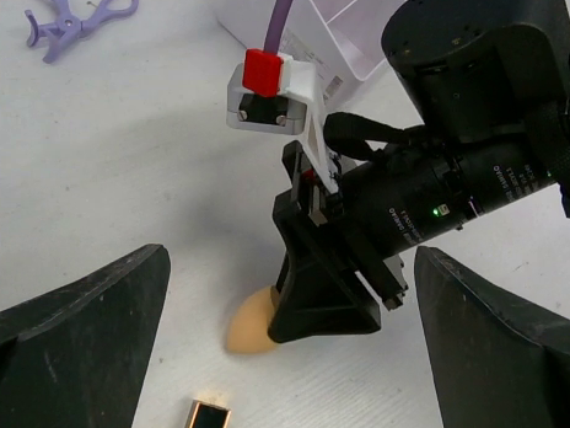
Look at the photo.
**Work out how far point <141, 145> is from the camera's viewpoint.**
378 mm.

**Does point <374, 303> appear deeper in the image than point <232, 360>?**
No.

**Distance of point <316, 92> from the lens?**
241 mm.

